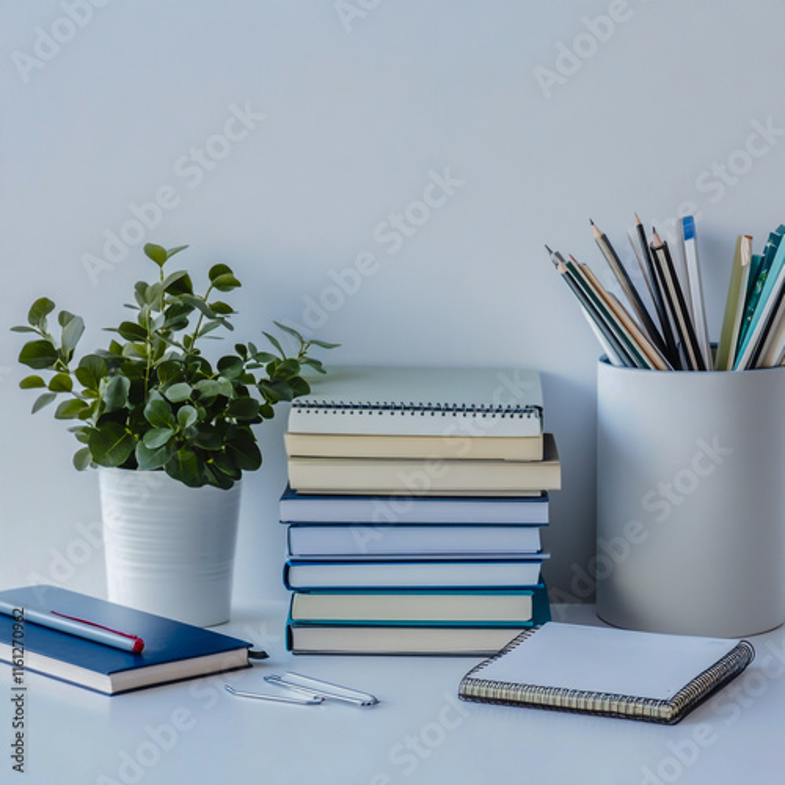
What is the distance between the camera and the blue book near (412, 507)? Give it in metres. Its depth is about 1.262 metres.
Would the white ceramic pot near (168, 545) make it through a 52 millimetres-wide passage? Nope
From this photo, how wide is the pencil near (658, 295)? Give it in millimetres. It's about 8 millimetres across.
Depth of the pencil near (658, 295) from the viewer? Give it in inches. About 51.2 inches from the camera.
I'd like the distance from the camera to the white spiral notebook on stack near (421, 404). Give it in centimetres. It's roughly 126.9 centimetres from the lens.
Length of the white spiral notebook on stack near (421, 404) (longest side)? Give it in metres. Roughly 0.190 metres at its longest.
